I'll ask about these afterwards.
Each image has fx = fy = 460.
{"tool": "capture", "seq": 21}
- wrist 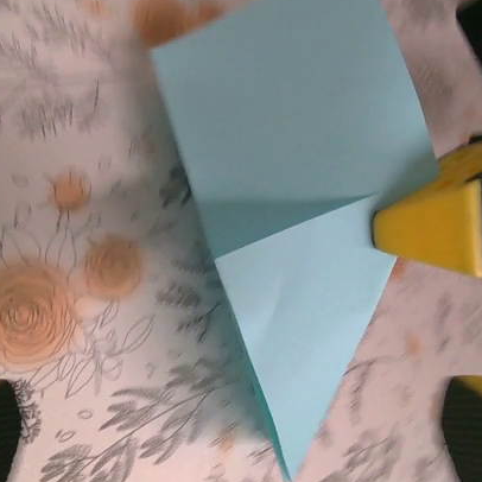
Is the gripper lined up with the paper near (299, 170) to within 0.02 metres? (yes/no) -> no
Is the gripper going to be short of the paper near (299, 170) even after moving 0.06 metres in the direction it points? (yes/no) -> yes
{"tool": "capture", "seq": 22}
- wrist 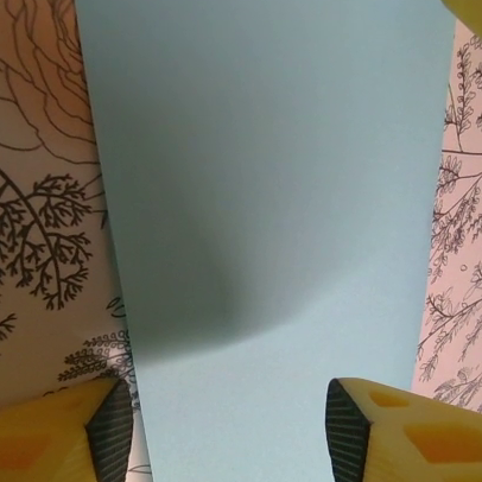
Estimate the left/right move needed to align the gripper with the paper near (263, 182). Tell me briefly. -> The lateral offset of the paper near (263, 182) from the gripper fingertips is 0.007 metres right.
